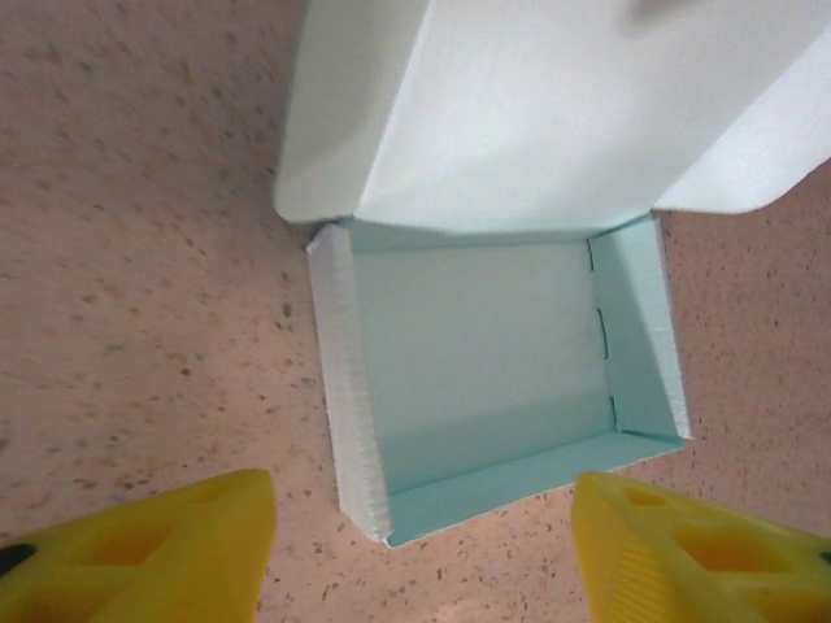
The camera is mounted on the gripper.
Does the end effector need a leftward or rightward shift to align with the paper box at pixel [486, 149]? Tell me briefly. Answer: Confirmed: right.
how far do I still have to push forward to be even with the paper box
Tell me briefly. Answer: The paper box: 95 millimeters.
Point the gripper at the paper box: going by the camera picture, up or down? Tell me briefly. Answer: Looks like up.
